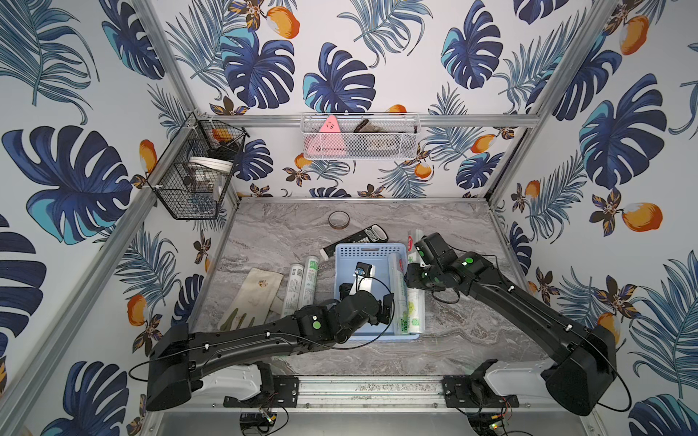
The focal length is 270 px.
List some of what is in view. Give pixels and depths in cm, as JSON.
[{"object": "white bowl in wire basket", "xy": [198, 166], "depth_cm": 79.4}, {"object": "pink triangular item", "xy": [329, 142], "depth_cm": 88.6}, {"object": "aluminium corner frame post", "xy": [601, 15], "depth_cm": 71.2}, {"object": "brown item in mesh basket", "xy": [365, 126], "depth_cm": 91.9}]
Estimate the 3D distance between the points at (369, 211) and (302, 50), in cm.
64.1
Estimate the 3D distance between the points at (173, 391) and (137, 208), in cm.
46.8
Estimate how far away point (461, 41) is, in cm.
79.3
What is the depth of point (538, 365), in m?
0.528
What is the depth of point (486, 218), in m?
1.177
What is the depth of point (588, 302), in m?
0.762
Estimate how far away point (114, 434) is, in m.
0.624
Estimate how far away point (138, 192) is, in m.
0.700
